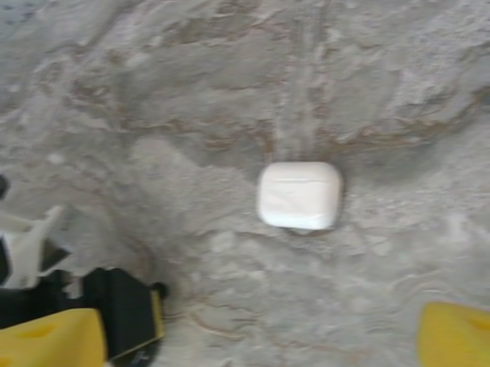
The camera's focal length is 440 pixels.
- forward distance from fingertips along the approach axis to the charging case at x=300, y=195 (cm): 18
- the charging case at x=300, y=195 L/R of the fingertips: right
